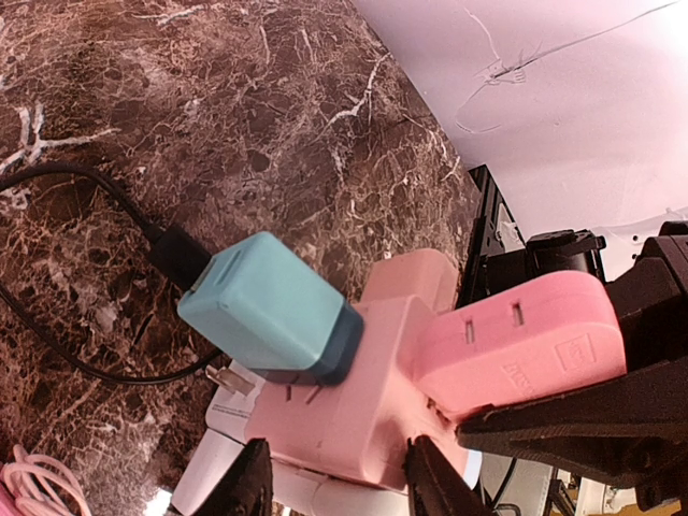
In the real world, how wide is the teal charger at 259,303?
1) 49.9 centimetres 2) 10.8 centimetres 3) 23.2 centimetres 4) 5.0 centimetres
4
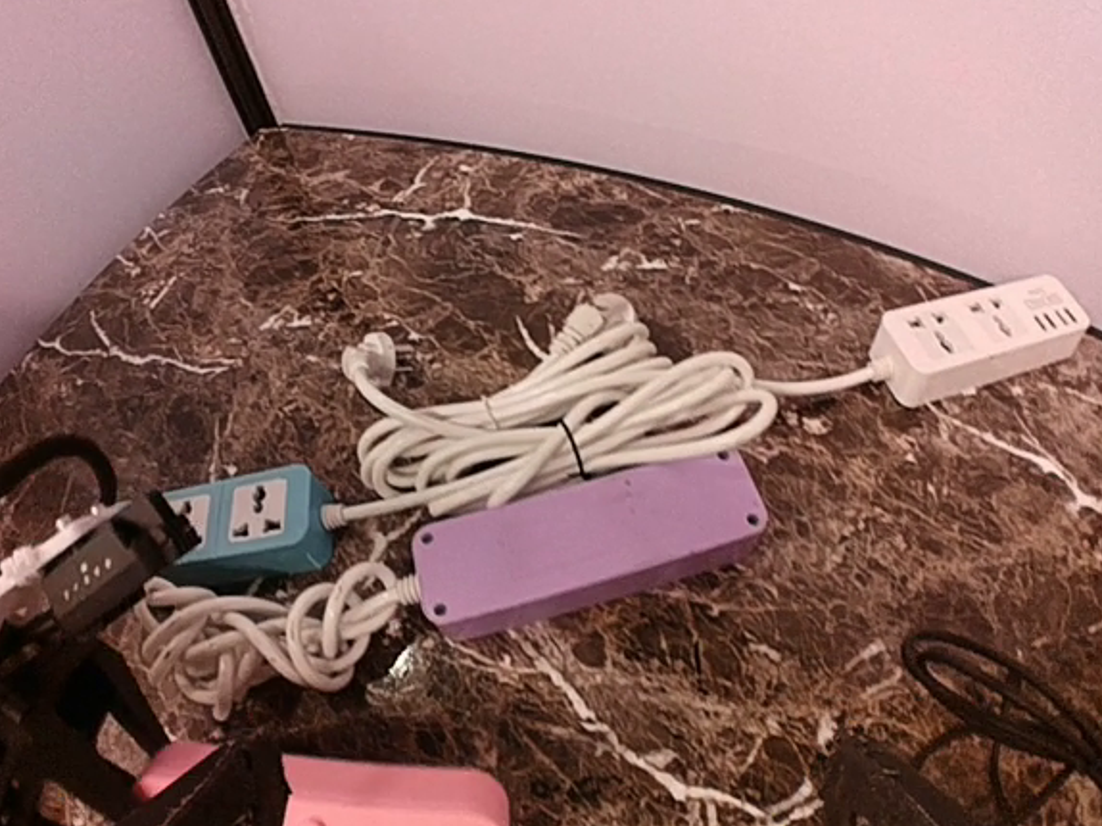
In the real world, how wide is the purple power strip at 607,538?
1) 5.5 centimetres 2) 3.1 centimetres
1
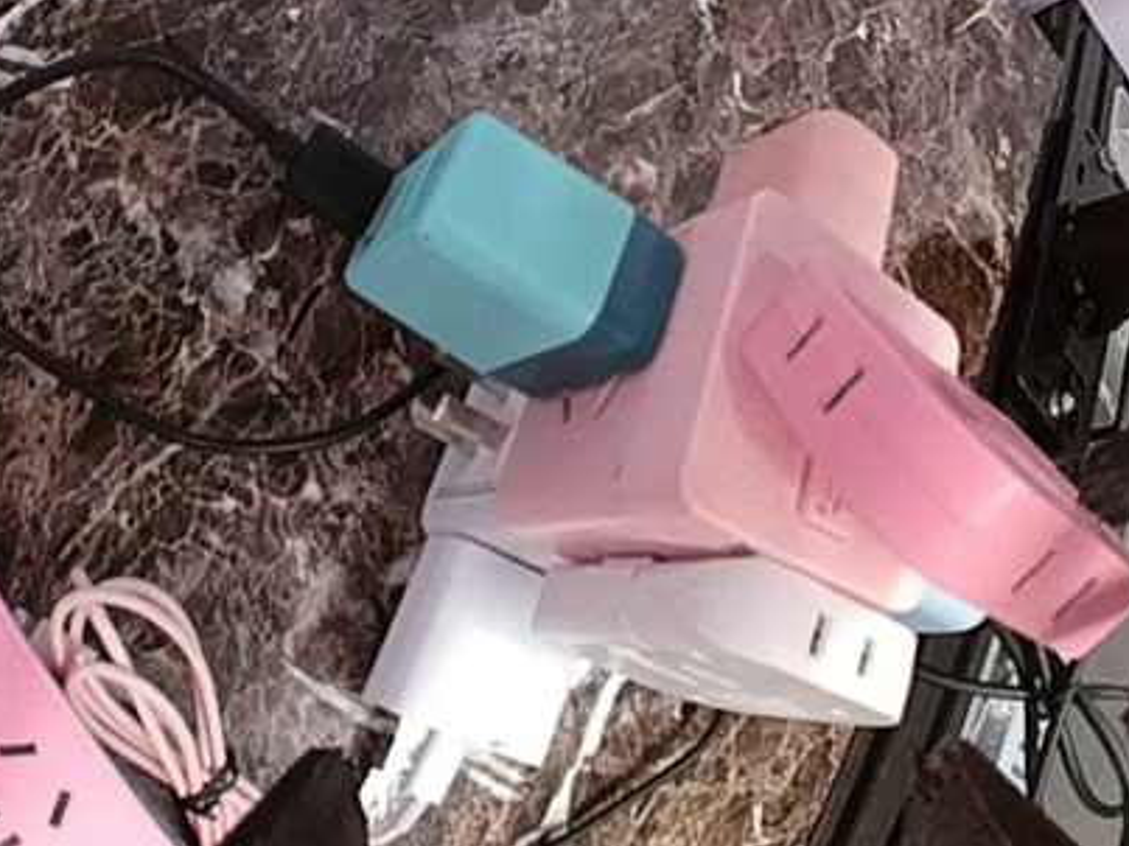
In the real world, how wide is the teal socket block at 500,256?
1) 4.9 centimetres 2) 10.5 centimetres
1
